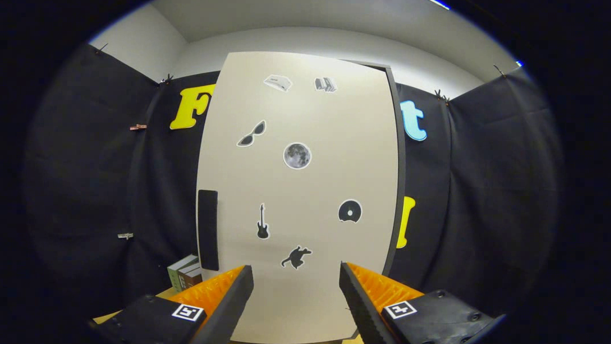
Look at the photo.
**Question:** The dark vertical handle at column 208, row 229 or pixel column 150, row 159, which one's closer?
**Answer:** The closer one is the dark vertical handle at column 208, row 229.

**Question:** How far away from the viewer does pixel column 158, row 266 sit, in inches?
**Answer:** Close to 27.6 in.

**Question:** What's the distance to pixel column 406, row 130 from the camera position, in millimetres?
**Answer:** 878 mm, roughly.

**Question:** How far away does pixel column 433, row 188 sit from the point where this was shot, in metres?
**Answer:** 0.858 m.

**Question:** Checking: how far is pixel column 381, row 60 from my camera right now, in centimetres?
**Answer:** About 94.9 cm from the camera.

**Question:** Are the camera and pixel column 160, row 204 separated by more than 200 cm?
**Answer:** no

